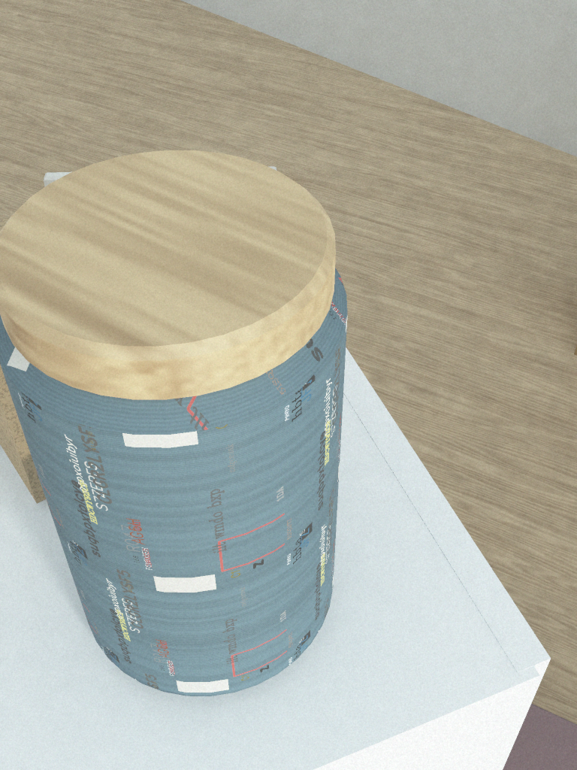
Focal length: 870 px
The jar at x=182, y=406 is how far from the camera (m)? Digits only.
0.18

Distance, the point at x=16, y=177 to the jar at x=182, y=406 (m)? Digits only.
3.19

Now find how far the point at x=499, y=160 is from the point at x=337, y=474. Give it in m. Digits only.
3.15

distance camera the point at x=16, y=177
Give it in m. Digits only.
3.13

